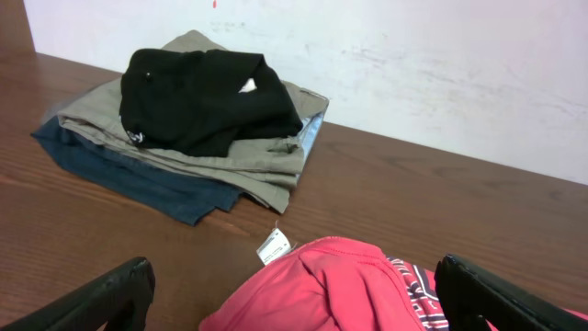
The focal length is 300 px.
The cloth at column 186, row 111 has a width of 20 cm.
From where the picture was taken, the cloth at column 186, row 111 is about 33 cm away.
